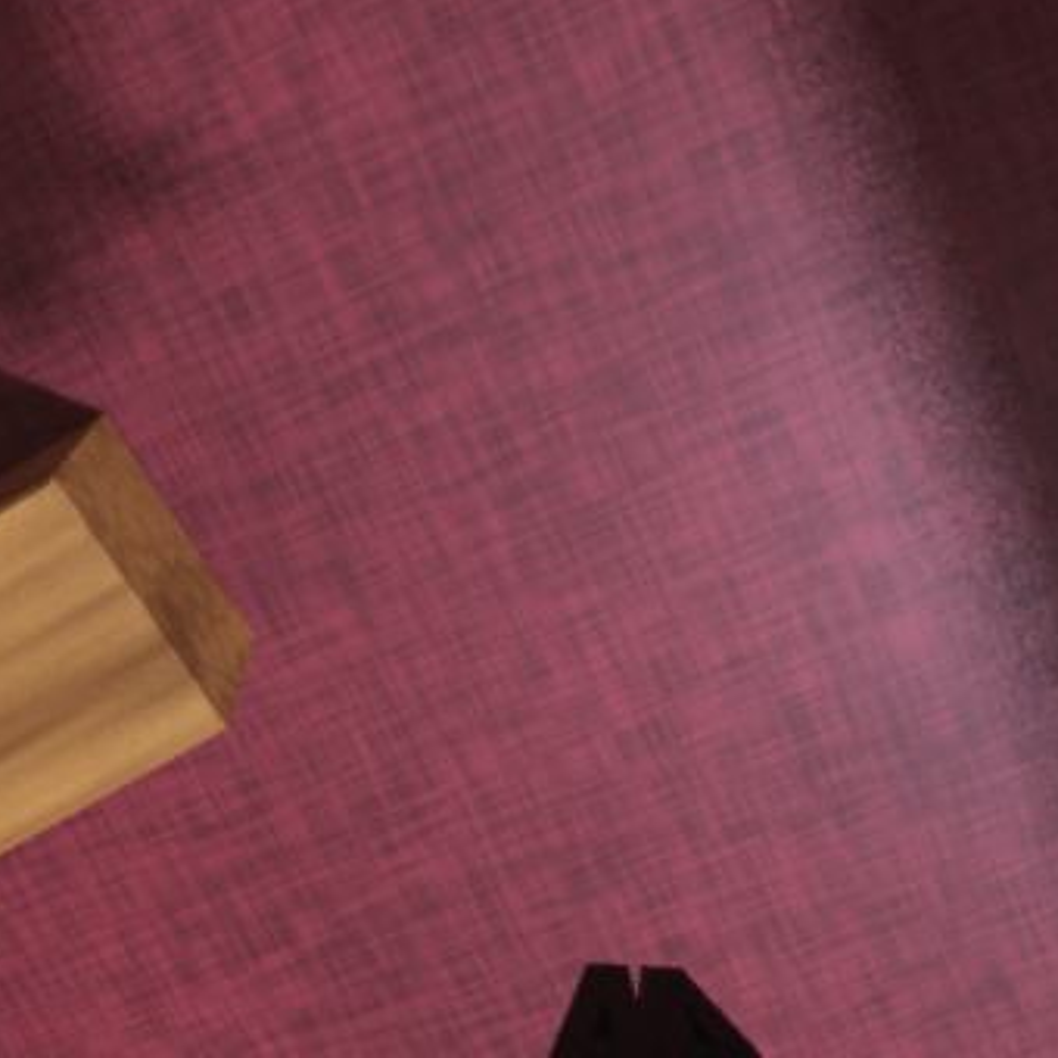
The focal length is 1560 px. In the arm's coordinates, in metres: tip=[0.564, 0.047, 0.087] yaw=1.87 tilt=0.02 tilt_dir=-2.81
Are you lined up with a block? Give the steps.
Block: pixel (32, 645)
Spot straight below the gripper: (543, 501)
Gap right in the image ≈ -0.068 m
Gap up in the image ≈ -0.014 m
Image right, in the arm's axes = (cos(yaw), sin(yaw)) = (cos(1.87), sin(1.87)) = (-0.295, 0.956)
Image up, in the arm's axes = (-sin(yaw), cos(yaw)) = (-0.956, -0.295)
Move = gap right × image right + gap up × image up = -0.068 × (-0.295, 0.956) + (-0.014) × (-0.956, -0.295) = (0.033, -0.061) m
New position = tip + move = (0.564, 0.047) + (0.033, -0.061) = (0.597, -0.014) m
Distance to move = √(0.033² + (-0.061)²) = 0.069 m
Lined up (within 0.02 m)? 0.069 ≥ 0.02, so no
